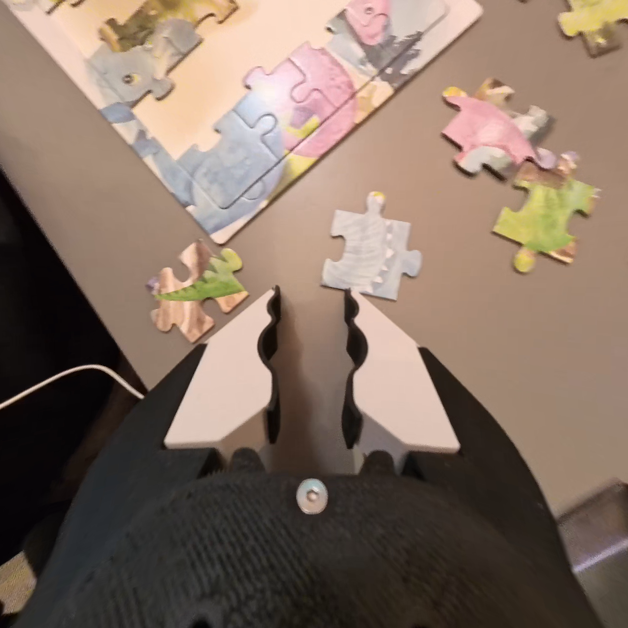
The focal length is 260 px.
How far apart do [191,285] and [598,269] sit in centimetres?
23.6

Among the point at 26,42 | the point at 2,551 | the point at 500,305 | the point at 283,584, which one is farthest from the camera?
the point at 2,551

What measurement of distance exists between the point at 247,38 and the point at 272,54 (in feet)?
0.065

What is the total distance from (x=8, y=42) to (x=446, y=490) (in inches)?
13.17

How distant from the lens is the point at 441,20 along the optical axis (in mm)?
162

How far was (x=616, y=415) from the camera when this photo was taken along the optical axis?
0.144 metres

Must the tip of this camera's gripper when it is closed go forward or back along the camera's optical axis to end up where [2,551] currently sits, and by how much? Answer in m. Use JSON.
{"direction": "forward", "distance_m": 0.062}

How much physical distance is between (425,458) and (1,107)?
30.3 cm

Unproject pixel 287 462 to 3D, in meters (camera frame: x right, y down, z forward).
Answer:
(-0.015, 0.085, 0.151)

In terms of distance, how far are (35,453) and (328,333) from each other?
21.0 cm

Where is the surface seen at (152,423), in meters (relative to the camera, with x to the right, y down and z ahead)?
(-0.041, 0.028, 0.067)

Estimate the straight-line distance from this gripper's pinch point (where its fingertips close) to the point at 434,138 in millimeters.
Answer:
117

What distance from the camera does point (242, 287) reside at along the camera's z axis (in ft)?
0.519

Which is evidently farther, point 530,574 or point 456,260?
point 456,260

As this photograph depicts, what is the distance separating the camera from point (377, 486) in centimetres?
5.1

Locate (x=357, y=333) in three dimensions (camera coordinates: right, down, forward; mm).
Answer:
(17, 8, 102)

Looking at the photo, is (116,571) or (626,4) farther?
(626,4)

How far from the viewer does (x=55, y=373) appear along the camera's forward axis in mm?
161

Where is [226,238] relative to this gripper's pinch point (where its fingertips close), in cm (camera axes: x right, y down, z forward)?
(-5.3, -3.1, 0.7)

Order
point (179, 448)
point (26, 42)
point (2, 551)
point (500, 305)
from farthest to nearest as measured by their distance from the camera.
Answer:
point (2, 551) → point (26, 42) → point (500, 305) → point (179, 448)

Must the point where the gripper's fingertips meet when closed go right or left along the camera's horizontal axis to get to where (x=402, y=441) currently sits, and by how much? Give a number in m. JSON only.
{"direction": "right", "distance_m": 0.021}

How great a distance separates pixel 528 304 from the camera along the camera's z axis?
150mm

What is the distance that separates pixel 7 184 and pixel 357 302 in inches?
9.23

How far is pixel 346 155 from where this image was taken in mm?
160

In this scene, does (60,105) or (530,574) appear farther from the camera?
(60,105)

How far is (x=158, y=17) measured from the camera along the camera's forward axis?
16.9 centimetres

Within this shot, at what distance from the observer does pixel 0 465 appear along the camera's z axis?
6.46 inches
